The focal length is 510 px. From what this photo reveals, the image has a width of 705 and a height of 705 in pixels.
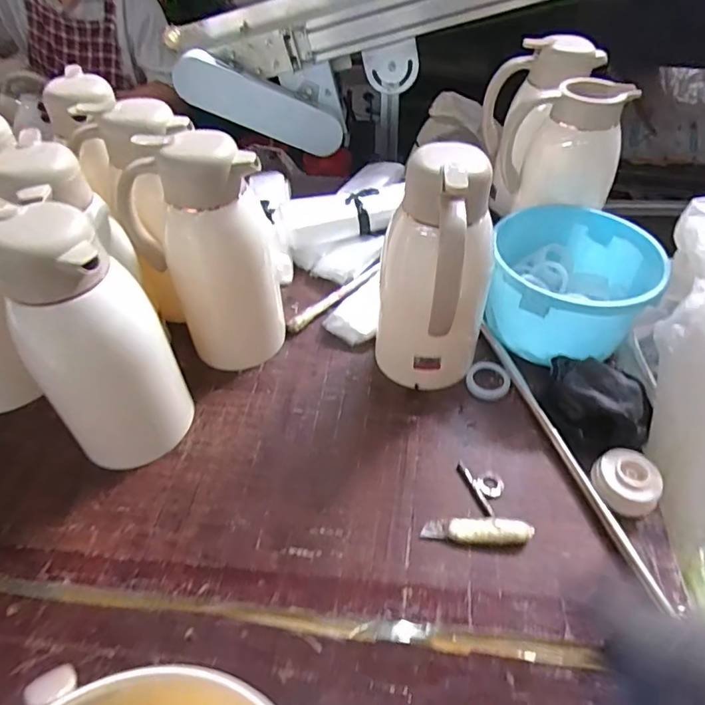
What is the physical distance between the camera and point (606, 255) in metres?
0.728

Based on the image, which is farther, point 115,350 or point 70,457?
point 70,457

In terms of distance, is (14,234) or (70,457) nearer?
(14,234)

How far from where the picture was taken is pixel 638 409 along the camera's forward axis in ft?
1.843

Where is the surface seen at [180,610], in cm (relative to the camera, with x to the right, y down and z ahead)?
(-16.2, 24.3, 47.9)

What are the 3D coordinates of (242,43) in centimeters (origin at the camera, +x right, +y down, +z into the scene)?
(-21.4, -60.2, 98.9)

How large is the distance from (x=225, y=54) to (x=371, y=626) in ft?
3.323

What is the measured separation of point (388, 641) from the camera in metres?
0.465

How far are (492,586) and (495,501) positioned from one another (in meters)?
0.088

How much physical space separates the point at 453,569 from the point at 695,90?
2.332 meters

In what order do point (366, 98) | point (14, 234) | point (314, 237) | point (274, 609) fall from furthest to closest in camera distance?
point (366, 98)
point (314, 237)
point (274, 609)
point (14, 234)

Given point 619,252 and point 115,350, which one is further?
point 619,252

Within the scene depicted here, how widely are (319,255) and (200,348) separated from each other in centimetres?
27.0

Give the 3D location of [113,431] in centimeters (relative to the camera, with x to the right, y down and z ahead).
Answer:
(-25.8, 8.5, 54.7)

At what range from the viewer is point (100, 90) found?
66.9 cm

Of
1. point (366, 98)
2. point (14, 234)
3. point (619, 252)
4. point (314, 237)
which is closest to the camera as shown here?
point (14, 234)

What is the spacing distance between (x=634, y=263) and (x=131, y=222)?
659mm

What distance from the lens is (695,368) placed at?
540 mm

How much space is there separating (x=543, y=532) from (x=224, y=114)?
0.971 m

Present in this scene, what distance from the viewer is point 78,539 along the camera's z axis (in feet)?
1.709

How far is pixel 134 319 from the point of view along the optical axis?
0.516 meters

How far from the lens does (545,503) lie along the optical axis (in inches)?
21.81

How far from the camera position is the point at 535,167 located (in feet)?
2.459
